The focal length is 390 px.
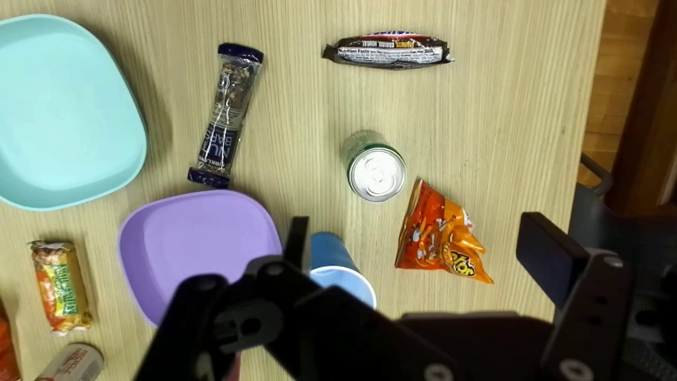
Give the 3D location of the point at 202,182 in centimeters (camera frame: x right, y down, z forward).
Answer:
(-15.8, -1.0, 44.3)

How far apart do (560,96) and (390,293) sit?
32.5 centimetres

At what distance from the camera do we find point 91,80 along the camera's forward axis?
415 mm

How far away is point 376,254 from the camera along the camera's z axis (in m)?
0.506

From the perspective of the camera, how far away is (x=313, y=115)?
17.56 inches

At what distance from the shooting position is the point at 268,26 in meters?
0.414

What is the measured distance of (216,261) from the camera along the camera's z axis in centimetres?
48.8

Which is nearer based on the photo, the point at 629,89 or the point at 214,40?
the point at 214,40

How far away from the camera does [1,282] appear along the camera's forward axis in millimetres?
475

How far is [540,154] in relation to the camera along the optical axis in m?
0.484

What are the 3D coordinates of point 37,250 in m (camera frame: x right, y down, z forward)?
(-0.349, 0.068, 0.446)

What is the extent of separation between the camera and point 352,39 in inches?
15.95

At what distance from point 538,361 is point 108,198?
0.490 metres

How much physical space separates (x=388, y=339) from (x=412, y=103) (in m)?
0.401

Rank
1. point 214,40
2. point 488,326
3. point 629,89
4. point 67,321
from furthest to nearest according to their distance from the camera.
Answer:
point 629,89, point 67,321, point 214,40, point 488,326

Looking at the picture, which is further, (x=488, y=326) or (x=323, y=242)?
(x=323, y=242)

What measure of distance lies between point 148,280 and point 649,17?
1.443m

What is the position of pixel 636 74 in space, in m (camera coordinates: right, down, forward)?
(0.894, -0.351, 1.176)

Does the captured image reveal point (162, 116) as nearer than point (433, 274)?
Yes

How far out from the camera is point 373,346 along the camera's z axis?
0.079 m

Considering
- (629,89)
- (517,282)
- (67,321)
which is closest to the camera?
(67,321)

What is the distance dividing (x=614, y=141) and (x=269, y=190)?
123.1cm

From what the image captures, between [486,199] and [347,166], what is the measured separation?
0.738 feet
